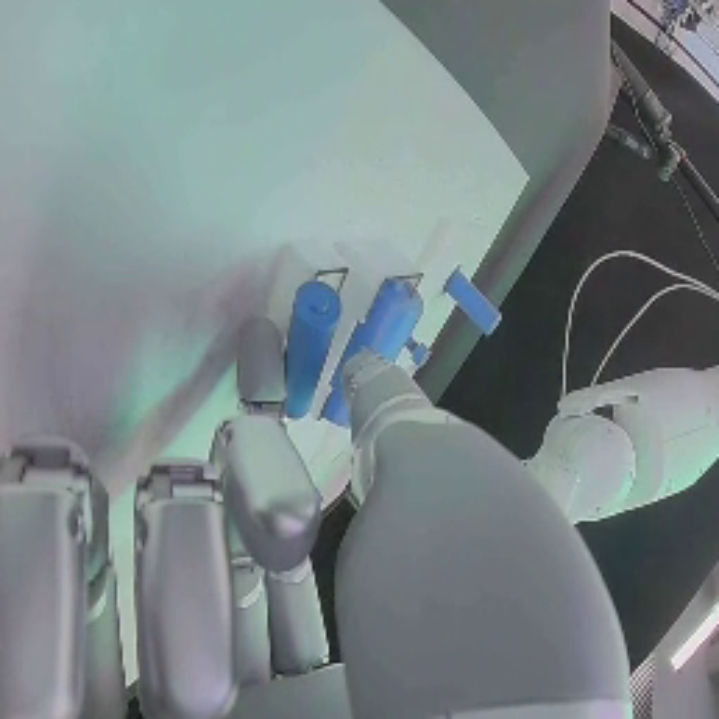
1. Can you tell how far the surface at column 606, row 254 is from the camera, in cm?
62cm
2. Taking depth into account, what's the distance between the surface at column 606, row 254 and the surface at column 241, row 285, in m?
0.72m
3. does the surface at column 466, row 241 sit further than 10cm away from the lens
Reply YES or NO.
YES
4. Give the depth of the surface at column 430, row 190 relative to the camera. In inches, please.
7in
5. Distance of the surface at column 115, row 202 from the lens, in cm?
7cm
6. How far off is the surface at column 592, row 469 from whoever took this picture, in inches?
13in
